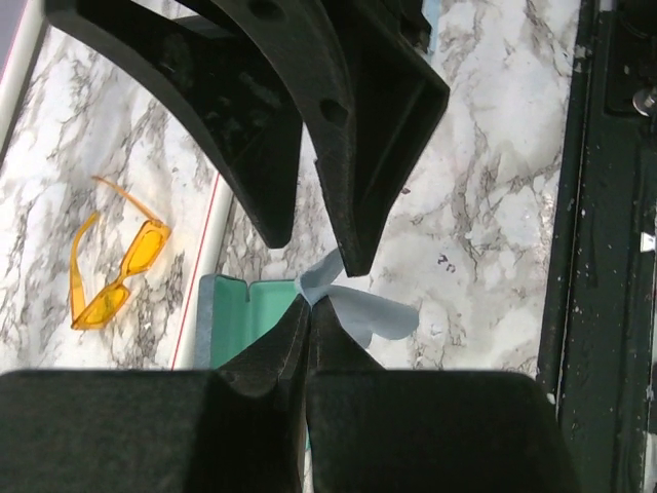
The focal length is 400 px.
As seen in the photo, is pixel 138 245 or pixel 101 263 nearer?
pixel 138 245

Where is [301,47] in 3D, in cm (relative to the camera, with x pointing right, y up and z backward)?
(-0.7, 4.6, -9.1)

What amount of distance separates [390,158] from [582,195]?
0.976 ft

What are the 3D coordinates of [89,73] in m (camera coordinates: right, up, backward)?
(-0.336, 0.247, -0.552)

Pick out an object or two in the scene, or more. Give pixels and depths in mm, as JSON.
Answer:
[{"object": "yellow-orange sunglasses", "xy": [146, 248], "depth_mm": 447}, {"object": "open grey-blue case", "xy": [238, 321], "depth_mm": 393}, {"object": "grey-blue cloth", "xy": [361, 311], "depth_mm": 167}]

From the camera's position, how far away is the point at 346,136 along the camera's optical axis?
0.376ft

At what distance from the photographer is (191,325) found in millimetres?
410

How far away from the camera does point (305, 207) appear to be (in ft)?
1.416

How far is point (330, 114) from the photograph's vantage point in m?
0.111

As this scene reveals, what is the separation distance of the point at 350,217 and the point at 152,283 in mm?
386

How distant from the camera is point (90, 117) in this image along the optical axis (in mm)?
535

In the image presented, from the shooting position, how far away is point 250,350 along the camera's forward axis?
9.3 centimetres

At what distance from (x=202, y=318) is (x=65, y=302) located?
0.259 m

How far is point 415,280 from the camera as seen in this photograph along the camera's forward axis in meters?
0.388

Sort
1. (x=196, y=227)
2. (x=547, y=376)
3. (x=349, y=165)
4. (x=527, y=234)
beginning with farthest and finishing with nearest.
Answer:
1. (x=196, y=227)
2. (x=527, y=234)
3. (x=547, y=376)
4. (x=349, y=165)

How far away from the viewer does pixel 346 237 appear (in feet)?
0.490

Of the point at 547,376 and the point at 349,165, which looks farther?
the point at 547,376

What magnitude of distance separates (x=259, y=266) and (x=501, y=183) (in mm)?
258
